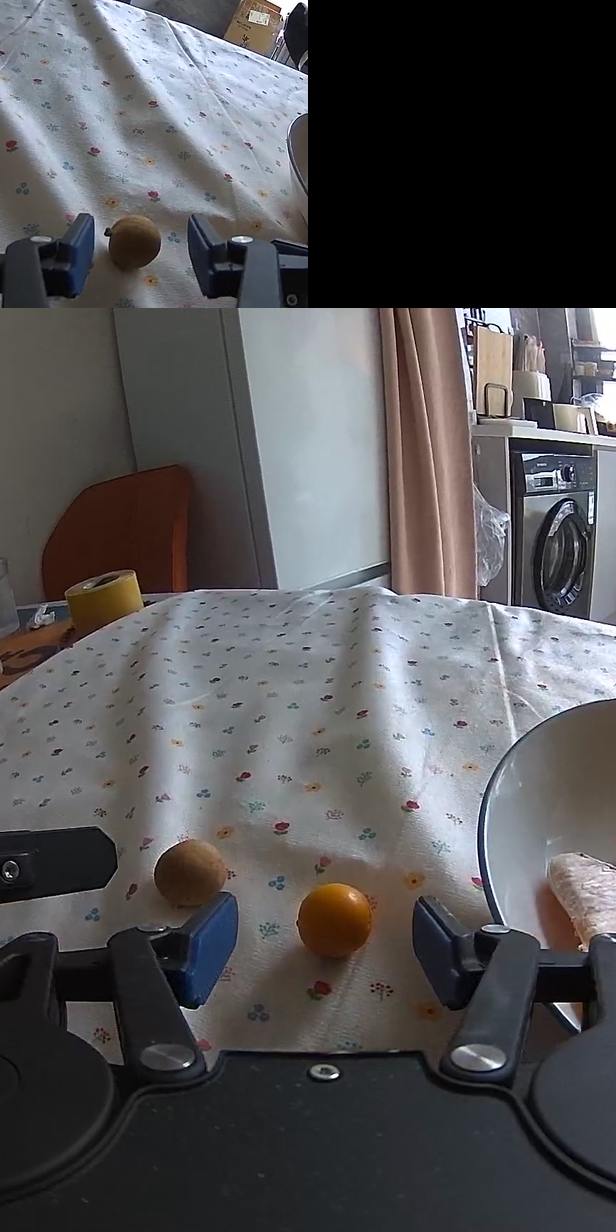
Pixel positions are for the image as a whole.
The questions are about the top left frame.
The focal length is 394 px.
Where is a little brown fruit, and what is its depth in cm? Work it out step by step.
Position in the image: (134, 242)
Edge pixels: (108, 250), (160, 233)
Apparent size = sqrt((160 - 108)^2 + (250 - 233)^2) = 55 px
Physical size ≈ 2.6 cm
Distance = focal length * physical size / apparent size = 394 * 2.6 / 55 = 18.6 cm
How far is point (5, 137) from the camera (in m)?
0.21
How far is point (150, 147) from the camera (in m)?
0.26
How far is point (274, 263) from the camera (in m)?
0.09
